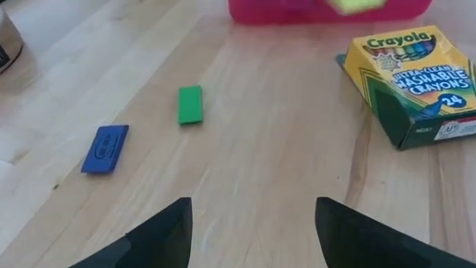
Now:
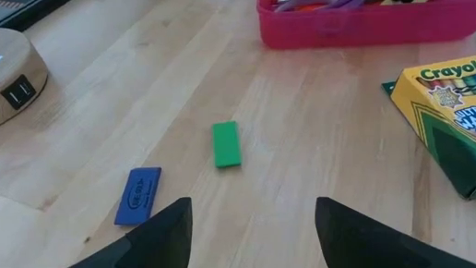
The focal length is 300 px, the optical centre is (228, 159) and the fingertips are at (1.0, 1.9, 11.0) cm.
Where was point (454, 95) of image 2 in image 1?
[394, 61]
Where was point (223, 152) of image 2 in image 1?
[187, 111]
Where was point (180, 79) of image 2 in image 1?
[151, 50]
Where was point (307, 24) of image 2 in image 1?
[272, 2]
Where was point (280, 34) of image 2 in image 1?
[248, 11]
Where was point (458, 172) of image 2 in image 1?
[392, 125]
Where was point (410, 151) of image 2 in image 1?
[355, 111]
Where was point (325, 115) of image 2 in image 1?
[283, 81]
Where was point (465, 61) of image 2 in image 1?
[406, 32]
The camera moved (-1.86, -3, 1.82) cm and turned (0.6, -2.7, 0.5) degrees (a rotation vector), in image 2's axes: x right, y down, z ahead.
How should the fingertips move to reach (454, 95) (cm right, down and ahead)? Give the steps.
Same point in image 1: (394, 61)
Lens distortion: small
Without the rotation = (394, 61) rotated by (-0.6, 2.7, -0.5) degrees = (411, 60)
Shift in x = 411 - 454 = -43 px
Pixels from centre = 411 - 228 = 183 px
Depth = (focal length * move right - pixels from centre * move ahead) / shift = (300 * (-1.86) - 183 * 1.82) / (-43) = (-558 - 333.06) / (-43) = -891.06 / (-43) = 20.7 cm
Right of the camera ~ 15.8 cm
Down from the camera ~ -4.5 cm
From the fingertips = (right, down, depth) - fingertips = (15.8, -4.5, 20.7) - (1.0, 1.9, 11.0) = (14.8, -6.4, 9.7) cm
Is that point where the fingertips would close? no
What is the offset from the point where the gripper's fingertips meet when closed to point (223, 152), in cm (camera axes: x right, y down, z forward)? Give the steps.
Same point in image 1: (187, 111)
Lens distortion: small
Without the rotation = (187, 111) rotated by (-0.6, 2.7, -0.5) degrees = (201, 115)
Shift in y = 115 - 152 = -37 px
Pixels from centre = 115 - 159 = -44 px
Depth = (focal length * move down - pixels from centre * move ahead) / shift = (300 * (-3) - (-44) * 1.82) / (-37) = (-900 - (-80.08)) / (-37) = -819.92 / (-37) = 22.2 cm
Right of the camera = (x - centre x) * depth / focal length = (223 - 228) * 22.2 / 300 = -0.4 cm
Down from the camera = (y - centre y) * depth / focal length = (152 - 159) * 22.2 / 300 = -0.5 cm
From the fingertips = (right, down, depth) - fingertips = (-0.4, -0.5, 22.2) - (1.0, 1.9, 11.0) = (-1.4, -2.4, 11.2) cm
Is that point where the fingertips would close? no
